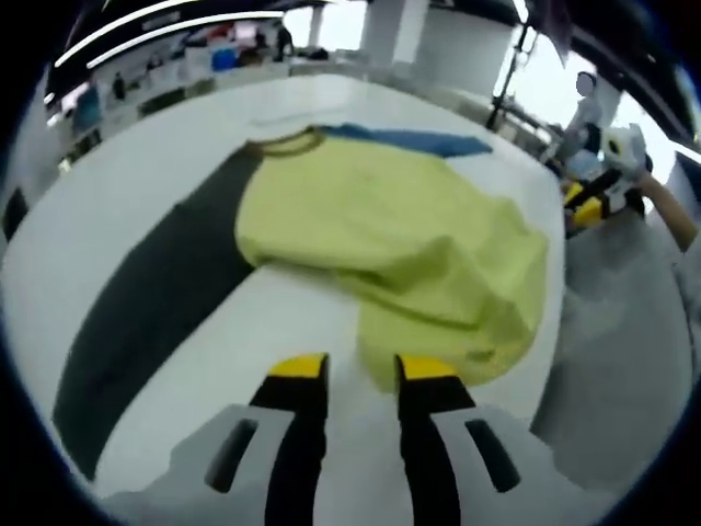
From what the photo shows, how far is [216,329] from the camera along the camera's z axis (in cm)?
13.6

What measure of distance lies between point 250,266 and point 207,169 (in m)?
0.197

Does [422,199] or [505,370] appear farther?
[422,199]

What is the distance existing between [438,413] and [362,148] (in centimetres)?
35.1

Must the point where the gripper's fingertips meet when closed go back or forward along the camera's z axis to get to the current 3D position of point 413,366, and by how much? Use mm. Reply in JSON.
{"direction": "back", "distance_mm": 29}

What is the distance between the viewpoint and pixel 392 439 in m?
0.109

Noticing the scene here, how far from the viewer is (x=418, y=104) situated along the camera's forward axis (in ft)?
2.302

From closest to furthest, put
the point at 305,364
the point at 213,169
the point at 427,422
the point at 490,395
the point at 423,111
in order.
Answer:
1. the point at 427,422
2. the point at 305,364
3. the point at 490,395
4. the point at 213,169
5. the point at 423,111

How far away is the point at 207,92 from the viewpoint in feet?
5.119

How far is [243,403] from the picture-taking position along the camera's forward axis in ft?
0.359

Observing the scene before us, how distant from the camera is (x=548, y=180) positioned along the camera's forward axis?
0.500 metres

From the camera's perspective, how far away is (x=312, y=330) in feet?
0.497

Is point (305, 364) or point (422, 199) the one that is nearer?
point (305, 364)

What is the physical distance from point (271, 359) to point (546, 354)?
0.243 meters

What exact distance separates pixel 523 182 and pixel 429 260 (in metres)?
0.435

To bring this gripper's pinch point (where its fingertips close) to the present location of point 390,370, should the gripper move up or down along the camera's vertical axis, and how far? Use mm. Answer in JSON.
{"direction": "down", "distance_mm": 23}

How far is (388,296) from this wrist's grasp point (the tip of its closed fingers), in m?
0.055

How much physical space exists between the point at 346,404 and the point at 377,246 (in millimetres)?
116

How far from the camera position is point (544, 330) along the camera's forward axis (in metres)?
0.175

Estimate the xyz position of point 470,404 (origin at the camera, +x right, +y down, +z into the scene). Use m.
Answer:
(0.040, 0.053, 0.064)

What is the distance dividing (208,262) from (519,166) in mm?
701

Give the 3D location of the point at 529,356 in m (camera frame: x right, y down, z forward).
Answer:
(0.155, 0.092, 0.155)

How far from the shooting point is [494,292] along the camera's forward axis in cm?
14.9

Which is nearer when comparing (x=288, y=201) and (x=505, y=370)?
(x=505, y=370)

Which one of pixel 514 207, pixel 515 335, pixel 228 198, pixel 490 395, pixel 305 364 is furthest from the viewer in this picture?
pixel 514 207

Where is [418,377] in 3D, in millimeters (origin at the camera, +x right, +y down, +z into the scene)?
(25, 51, 86)

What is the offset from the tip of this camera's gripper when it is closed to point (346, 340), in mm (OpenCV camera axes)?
(-6, 6, 26)
